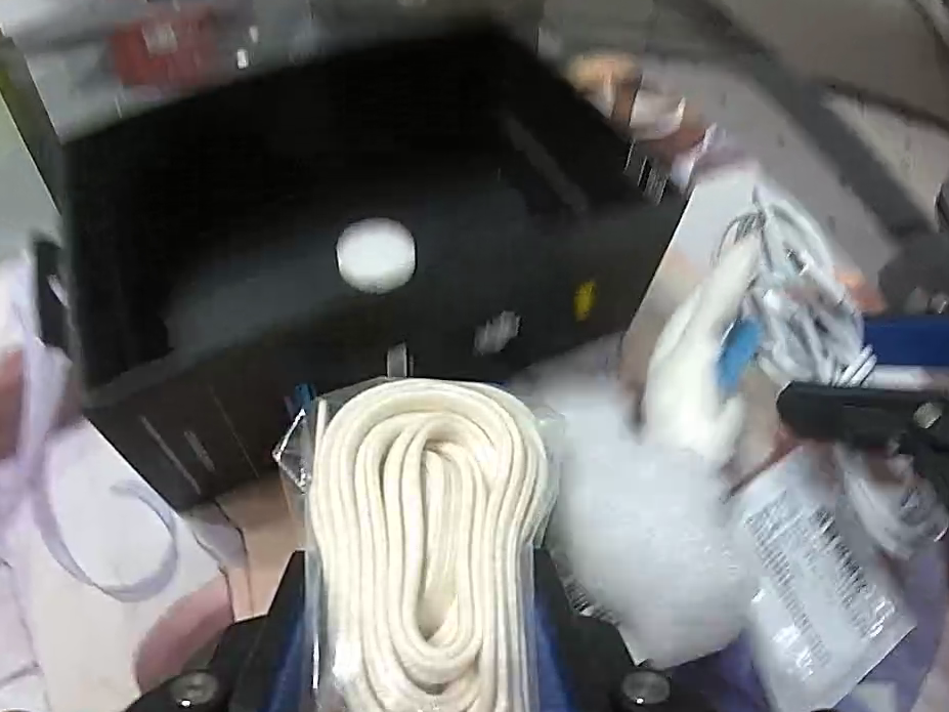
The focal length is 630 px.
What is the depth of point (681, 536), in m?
0.134
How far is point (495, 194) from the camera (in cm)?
25.5
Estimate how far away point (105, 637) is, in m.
0.170
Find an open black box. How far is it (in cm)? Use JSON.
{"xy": [529, 330], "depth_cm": 19.1}
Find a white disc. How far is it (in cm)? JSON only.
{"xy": [376, 253], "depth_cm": 23.7}
